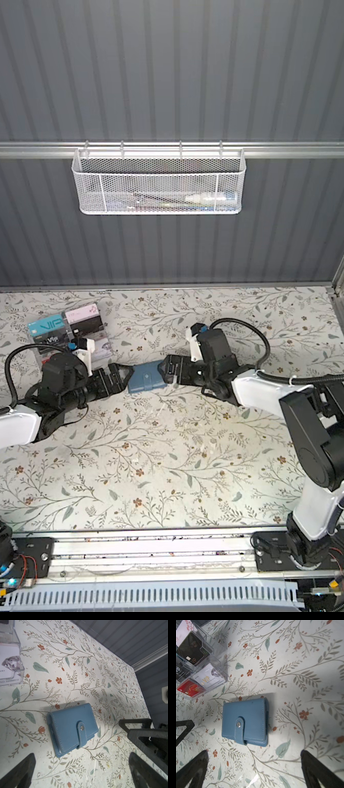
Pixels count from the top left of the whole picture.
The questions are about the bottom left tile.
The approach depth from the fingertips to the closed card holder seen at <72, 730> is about seventy-seven millimetres.
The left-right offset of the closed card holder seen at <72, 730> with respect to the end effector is fifteen millimetres to the left.
